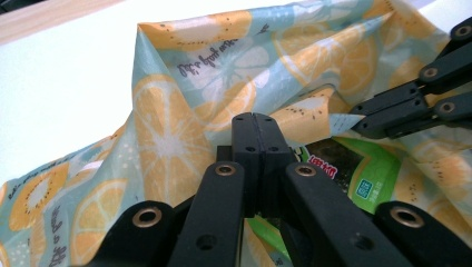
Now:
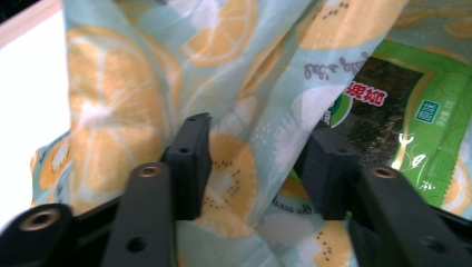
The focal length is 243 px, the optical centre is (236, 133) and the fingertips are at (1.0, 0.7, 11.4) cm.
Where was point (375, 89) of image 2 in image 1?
[329, 165]
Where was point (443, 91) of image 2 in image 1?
[375, 174]
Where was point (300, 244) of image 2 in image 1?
out of view
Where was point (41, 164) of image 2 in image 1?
[11, 200]
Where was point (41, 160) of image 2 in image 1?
[11, 196]
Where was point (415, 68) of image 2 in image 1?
[358, 152]
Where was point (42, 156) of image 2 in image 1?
[12, 191]
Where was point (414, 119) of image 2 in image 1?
[355, 194]
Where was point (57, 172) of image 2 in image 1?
[32, 213]
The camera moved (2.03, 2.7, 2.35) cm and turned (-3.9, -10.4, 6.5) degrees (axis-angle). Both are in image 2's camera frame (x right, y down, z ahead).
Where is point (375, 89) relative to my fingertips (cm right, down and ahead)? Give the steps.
In image 1: (329, 165)
Lens distortion: small
With the camera's turn undone = (329, 165) rotated by (3.9, 10.4, -6.5) degrees = (386, 136)
Parallax in y = 136 − 89 = 47 px
Pixels from centre = 136 − 133 = 3 px
Depth = (focal length × move down − pixels from centre × move ahead) / parallax = (243 × 2.7 − 3 × 2.35) / 47 = (656.1 − 7.05) / 47 = 649.05 / 47 = 13.8 cm
Right of the camera = (x − centre x) × depth / focal length = (375 − 236) × 13.8 / 243 = 7.9 cm
Down from the camera = (y − centre y) × depth / focal length = (89 − 133) × 13.8 / 243 = -2.5 cm
Offset = (right, down, depth) − fingertips = (7.9, -2.5, 13.8) − (1.0, 0.7, 11.4) = (6.9, -3.2, 2.4) cm
Between the fingers? no
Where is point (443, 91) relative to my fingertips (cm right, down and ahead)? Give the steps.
In image 1: (375, 174)
Lens distortion: small
With the camera's turn undone = (375, 174) rotated by (3.9, 10.4, -6.5) degrees = (443, 141)
Parallax in y = 141 − 91 = 50 px
Pixels from centre = 141 − 133 = 8 px
Depth = (focal length × move down − pixels from centre × move ahead) / parallax = (243 × 2.7 − 8 × 2.35) / 50 = (656.1 − 18.8) / 50 = 637.3 / 50 = 12.7 cm
Right of the camera ≈ 11.0 cm
Down from the camera ≈ -2.2 cm
Offset = (right, down, depth) − fingertips = (11.0, -2.2, 12.7) − (1.0, 0.7, 11.4) = (10.0, -2.9, 1.3) cm
Between the fingers? no
